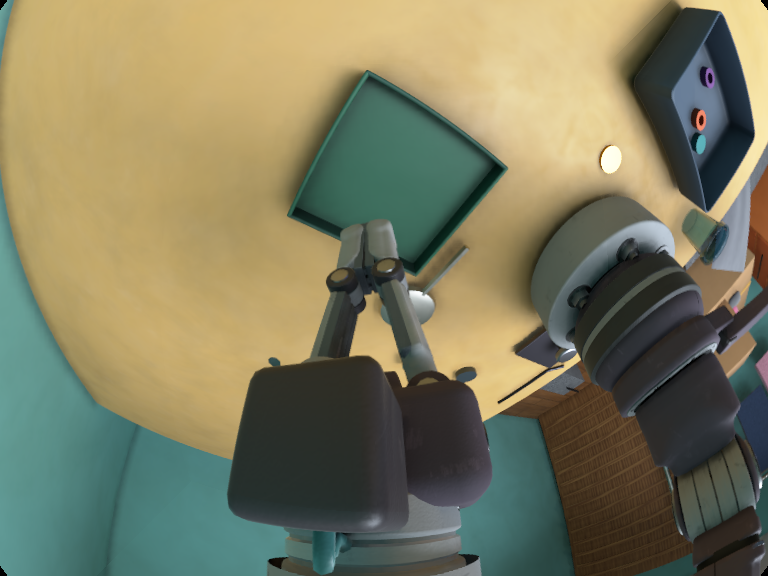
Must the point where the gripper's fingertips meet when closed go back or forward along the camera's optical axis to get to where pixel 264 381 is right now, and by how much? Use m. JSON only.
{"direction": "back", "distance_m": 0.088}

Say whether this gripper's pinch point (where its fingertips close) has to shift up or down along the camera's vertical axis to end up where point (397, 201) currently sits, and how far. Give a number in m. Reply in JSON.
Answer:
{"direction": "up", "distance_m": 0.046}

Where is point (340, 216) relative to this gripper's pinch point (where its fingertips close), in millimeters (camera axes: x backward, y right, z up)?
(-74, -25, 37)

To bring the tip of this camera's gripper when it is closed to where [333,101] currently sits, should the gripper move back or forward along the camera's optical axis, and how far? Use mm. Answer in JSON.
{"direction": "forward", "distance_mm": 26}

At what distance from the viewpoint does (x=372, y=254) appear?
113mm

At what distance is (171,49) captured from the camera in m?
0.108

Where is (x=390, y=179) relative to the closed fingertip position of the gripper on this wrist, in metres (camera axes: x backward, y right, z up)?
(-0.057, 0.011, 0.058)

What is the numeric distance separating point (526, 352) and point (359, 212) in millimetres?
278

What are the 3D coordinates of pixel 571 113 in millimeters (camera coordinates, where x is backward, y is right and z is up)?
(-154, 141, 131)

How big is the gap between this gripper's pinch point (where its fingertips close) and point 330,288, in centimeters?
3.2

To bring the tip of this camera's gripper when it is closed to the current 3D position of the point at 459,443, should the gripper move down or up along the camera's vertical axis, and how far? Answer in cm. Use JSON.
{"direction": "down", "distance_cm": 4.4}

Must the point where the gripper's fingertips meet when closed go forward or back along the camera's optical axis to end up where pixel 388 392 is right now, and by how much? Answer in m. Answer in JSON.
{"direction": "back", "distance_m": 0.086}

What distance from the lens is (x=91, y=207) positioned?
0.570 ft

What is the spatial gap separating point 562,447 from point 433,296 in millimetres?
3448

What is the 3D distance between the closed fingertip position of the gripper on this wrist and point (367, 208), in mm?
83

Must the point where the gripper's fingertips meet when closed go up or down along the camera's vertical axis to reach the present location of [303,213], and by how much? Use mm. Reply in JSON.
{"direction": "up", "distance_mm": 38}

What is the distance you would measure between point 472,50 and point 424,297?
0.205 m

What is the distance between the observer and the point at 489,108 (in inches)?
6.25

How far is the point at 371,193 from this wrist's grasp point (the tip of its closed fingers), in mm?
81

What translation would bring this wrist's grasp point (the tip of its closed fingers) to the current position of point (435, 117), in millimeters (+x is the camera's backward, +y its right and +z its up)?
(-29, 39, 92)
